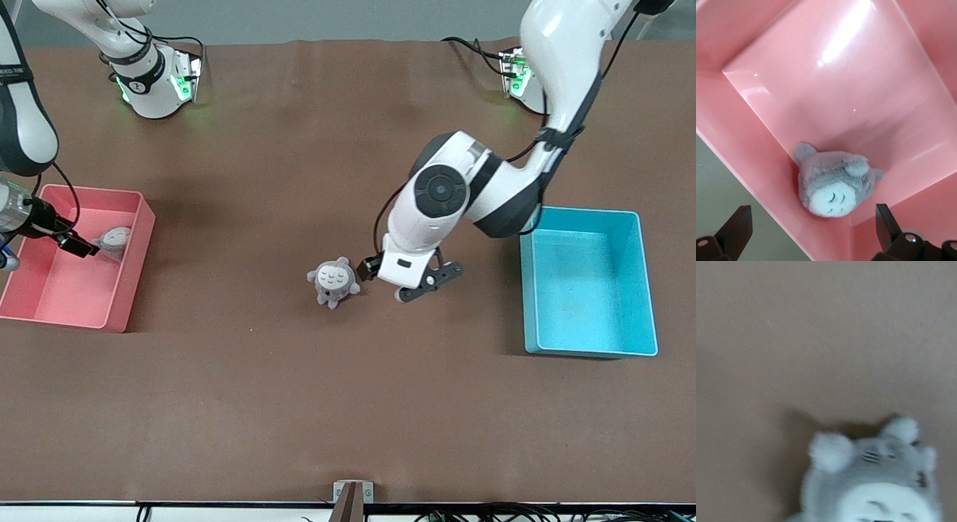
greater camera distance (the surface at (872,405), the toy at pixel (869,494)): surface at (872,405)
measured distance the toy at pixel (869,494) to the surface at (830,460) (centimetres): 3.1
the surface at (803,440) distance from viewpoint (centimetres): 31.1
the surface at (826,476) distance from viewpoint (centimetres): 28.0
measured depth of the surface at (888,354) (centimetres): 30.5
est. distance the surface at (881,422) to the surface at (872,405) (centimetres): 1.5
